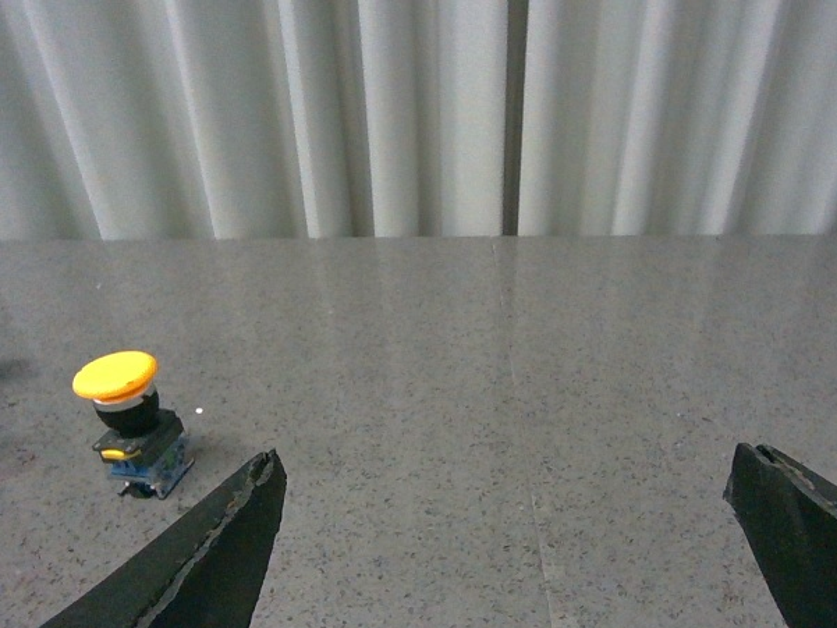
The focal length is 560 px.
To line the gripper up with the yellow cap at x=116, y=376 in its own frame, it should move 18 cm to the left and 9 cm down.
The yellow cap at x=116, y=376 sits 25 cm from the gripper's fingertips.
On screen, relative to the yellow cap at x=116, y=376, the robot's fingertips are lower.
